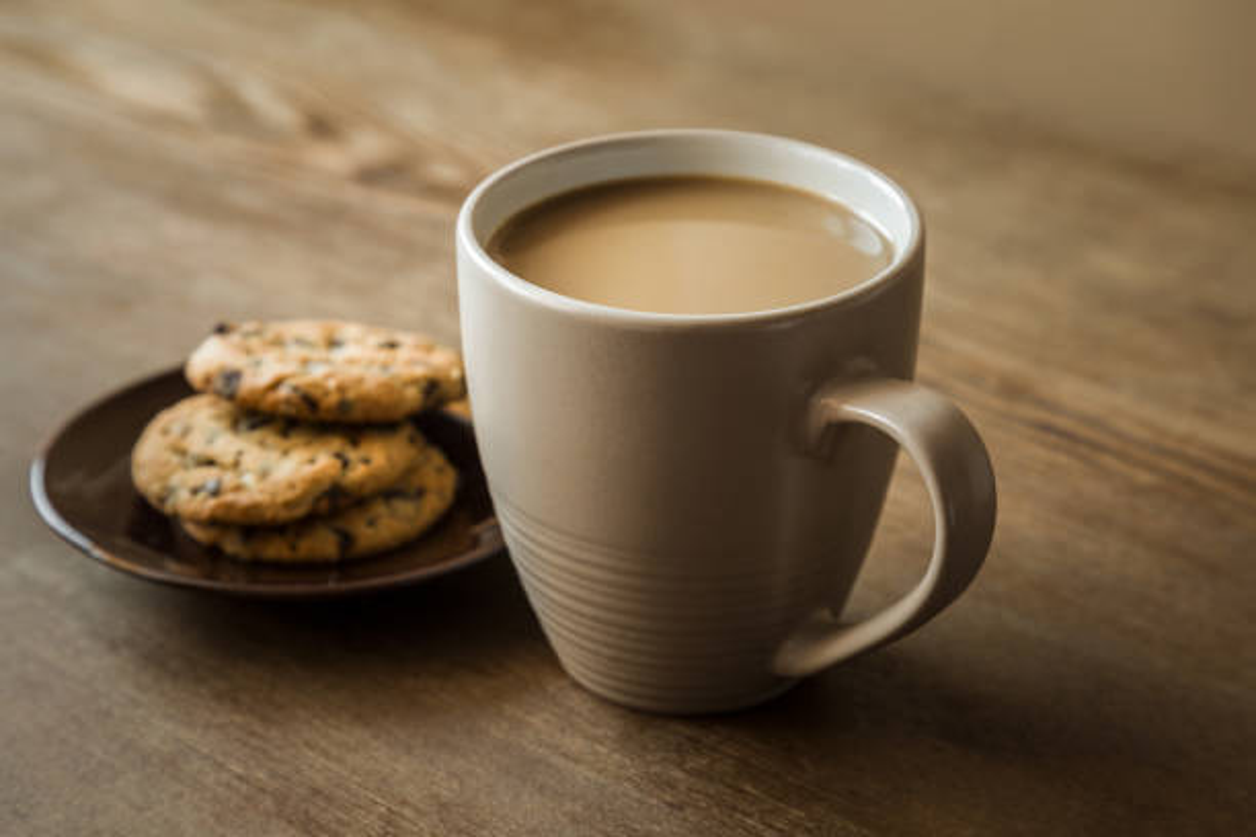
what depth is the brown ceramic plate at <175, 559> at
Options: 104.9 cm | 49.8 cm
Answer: 49.8 cm
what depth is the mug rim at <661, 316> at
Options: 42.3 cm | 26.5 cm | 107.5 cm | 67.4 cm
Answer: 42.3 cm
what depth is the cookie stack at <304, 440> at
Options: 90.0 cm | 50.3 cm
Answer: 50.3 cm
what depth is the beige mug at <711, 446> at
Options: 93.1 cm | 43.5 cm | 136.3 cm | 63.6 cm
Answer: 43.5 cm
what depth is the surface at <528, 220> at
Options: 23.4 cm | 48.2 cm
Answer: 48.2 cm
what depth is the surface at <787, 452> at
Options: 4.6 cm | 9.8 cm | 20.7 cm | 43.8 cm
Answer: 43.8 cm
